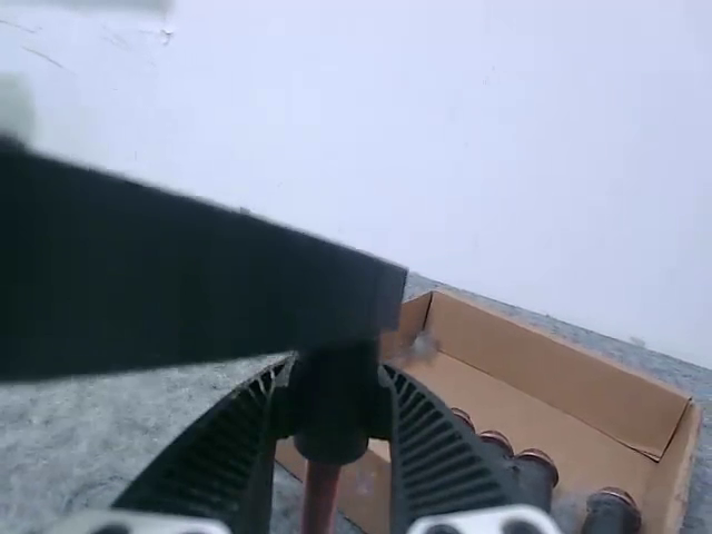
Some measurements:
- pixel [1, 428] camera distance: 226 mm
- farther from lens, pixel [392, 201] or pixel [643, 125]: pixel [392, 201]
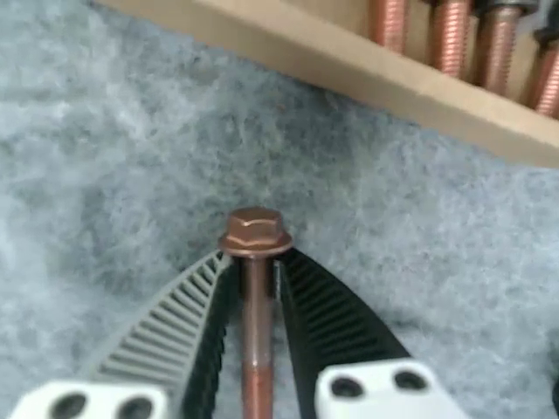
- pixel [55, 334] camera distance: 121 mm
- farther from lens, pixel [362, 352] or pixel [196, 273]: pixel [196, 273]
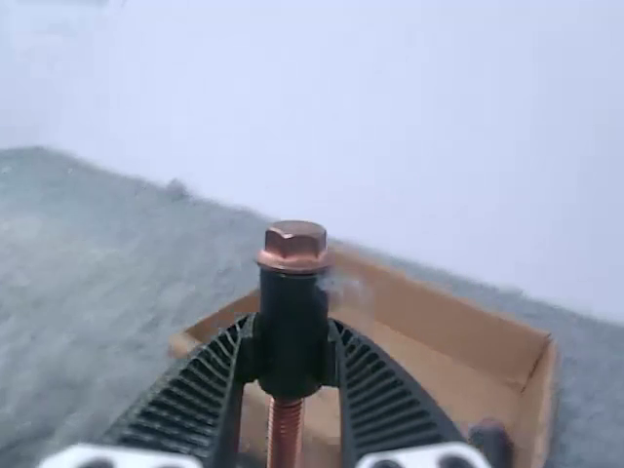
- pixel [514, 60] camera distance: 370 mm
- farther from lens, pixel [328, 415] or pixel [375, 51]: pixel [375, 51]
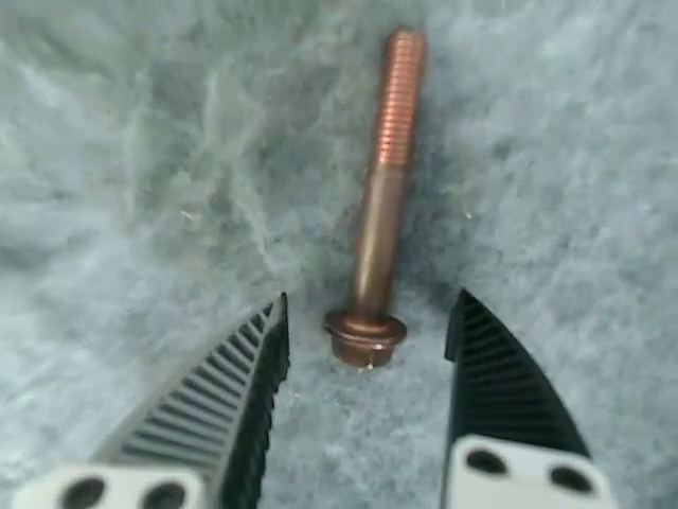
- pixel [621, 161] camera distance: 115 mm
